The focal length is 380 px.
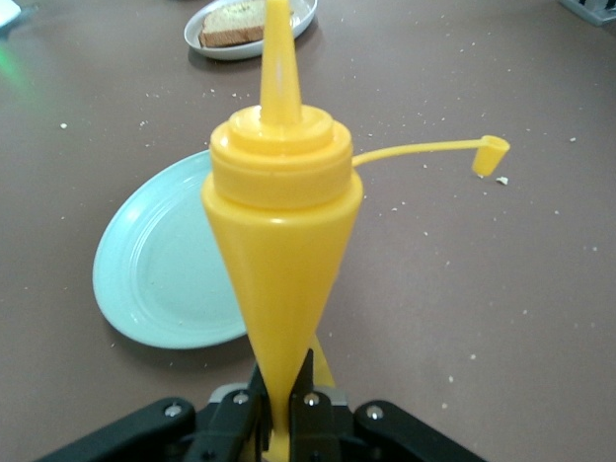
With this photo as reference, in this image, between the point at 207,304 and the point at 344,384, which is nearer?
the point at 344,384

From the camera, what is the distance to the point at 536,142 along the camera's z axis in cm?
32.7

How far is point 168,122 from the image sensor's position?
46.5 cm

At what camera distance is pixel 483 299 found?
25.1cm

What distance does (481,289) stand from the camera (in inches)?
10.05

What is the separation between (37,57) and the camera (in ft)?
2.25

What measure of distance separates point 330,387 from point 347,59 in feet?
1.34

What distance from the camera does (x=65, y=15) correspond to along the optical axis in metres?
0.80

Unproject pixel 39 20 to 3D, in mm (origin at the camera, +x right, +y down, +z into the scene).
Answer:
(-566, -446, 811)

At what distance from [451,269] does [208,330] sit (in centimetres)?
17.6

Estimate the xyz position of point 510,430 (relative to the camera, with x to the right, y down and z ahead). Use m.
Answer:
(0.110, 0.108, 0.203)

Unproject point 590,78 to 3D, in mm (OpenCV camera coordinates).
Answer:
(274, -148, 363)

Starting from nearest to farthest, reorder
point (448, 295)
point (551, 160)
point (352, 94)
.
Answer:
1. point (448, 295)
2. point (551, 160)
3. point (352, 94)

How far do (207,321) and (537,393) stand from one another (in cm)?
21.2

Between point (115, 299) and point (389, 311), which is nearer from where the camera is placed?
point (389, 311)

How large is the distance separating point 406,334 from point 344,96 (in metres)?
0.28

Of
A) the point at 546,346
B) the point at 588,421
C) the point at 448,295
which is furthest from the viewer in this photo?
the point at 448,295

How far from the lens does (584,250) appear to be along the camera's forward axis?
0.845 ft

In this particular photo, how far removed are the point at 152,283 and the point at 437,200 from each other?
0.788 feet

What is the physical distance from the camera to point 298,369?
4.90 inches

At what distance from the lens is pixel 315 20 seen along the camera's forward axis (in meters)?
0.56

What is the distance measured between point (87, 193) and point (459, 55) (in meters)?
0.44

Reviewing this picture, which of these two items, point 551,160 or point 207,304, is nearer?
point 207,304
